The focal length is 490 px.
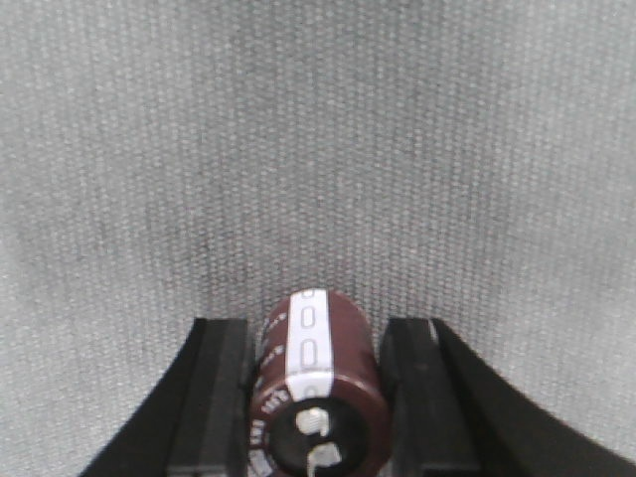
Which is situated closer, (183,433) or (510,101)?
(183,433)

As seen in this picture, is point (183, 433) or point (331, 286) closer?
point (183, 433)

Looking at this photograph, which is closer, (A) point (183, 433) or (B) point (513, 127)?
(A) point (183, 433)

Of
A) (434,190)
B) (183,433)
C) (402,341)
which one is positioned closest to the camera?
(183,433)

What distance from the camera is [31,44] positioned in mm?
113

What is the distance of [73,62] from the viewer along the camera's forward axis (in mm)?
113

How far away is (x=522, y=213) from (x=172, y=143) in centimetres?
8.6

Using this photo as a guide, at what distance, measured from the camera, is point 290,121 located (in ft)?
0.378

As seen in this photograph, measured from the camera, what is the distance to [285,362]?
0.092m

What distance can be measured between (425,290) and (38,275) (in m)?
0.099

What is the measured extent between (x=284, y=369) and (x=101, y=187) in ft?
0.216

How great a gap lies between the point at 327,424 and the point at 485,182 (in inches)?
2.61

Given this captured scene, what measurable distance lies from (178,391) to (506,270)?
0.083 metres

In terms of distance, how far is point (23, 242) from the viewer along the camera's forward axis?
0.409 ft

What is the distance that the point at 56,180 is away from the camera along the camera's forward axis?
0.120m

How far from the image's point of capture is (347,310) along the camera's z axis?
112mm

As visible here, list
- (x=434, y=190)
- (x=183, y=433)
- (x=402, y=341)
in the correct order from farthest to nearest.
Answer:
1. (x=434, y=190)
2. (x=402, y=341)
3. (x=183, y=433)

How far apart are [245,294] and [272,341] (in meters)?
0.027

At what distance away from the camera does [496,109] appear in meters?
0.113

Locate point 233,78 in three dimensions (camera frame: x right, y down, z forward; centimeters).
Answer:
(-1.9, -3.3, 11.3)

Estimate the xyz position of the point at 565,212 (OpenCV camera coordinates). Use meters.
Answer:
(0.060, -0.002, 0.119)

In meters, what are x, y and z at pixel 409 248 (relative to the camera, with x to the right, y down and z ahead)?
(0.023, 0.007, 0.122)

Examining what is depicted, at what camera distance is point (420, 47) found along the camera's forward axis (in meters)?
0.110
